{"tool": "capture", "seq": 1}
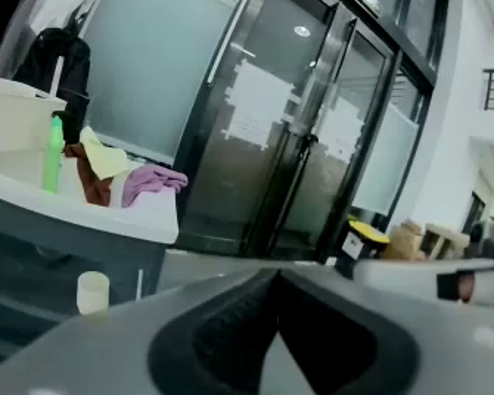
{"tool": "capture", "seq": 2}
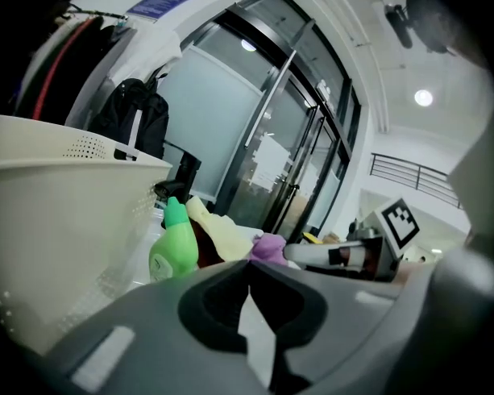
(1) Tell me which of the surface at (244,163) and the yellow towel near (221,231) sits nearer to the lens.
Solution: the yellow towel near (221,231)
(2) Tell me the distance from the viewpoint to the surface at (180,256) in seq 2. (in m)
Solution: roughly 0.13 metres
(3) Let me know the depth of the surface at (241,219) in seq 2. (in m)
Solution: roughly 1.42 metres
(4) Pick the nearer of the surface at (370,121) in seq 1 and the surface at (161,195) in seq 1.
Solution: the surface at (161,195) in seq 1
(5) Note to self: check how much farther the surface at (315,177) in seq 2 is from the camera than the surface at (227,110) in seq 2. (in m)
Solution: roughly 0.95 metres
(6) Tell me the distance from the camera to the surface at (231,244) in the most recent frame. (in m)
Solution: roughly 0.27 metres
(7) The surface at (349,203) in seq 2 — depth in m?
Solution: roughly 2.49 metres
